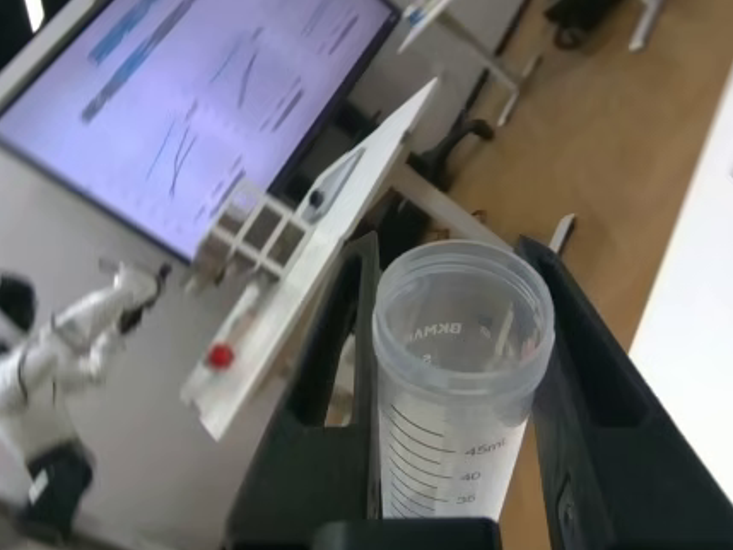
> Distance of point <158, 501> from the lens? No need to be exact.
2.9 metres or so.
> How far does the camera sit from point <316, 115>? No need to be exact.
Roughly 3.0 metres from the viewpoint.
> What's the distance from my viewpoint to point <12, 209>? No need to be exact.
It's 2.7 metres away.
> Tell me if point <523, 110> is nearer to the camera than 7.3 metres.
Yes.
